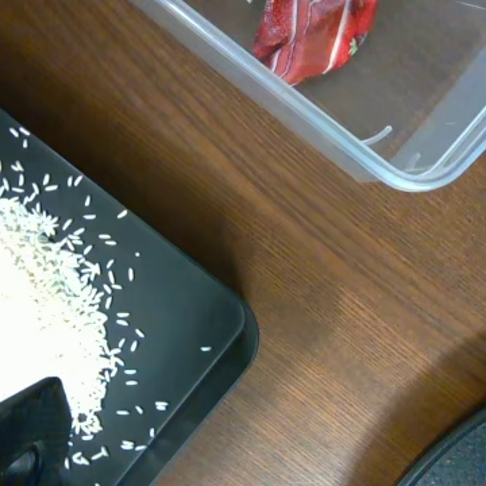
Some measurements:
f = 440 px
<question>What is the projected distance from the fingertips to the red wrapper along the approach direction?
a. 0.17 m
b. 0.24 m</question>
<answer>a.</answer>
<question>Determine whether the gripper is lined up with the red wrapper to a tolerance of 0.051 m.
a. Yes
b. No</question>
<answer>b.</answer>
